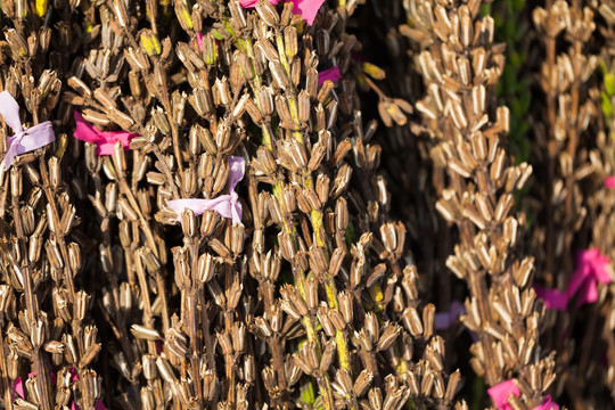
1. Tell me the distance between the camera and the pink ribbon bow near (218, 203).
approximately 97.4 cm
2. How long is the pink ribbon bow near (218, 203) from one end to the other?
approximately 7.0 cm
